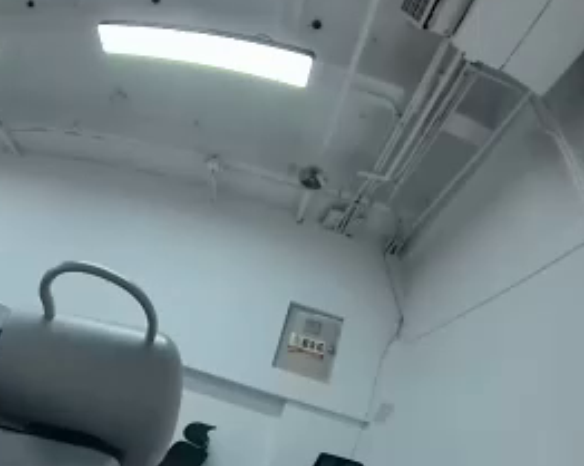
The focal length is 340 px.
* **the surface at (313, 241) depth from viewpoint:** 2.75 m.
* **the surface at (192, 179) depth from viewpoint:** 2.82 m.
* **the surface at (110, 181) depth from viewpoint:** 2.71 m.
* **the surface at (453, 105) depth from viewpoint:** 1.89 m.
* **the surface at (206, 204) depth from viewpoint:** 2.75 m.
* **the surface at (449, 308) depth from viewpoint:** 1.94 m.
* **distance from the surface at (431, 134) to the surface at (313, 241):** 1.15 m.
* **d(the surface at (192, 179), the surface at (453, 105)):** 1.94 m.
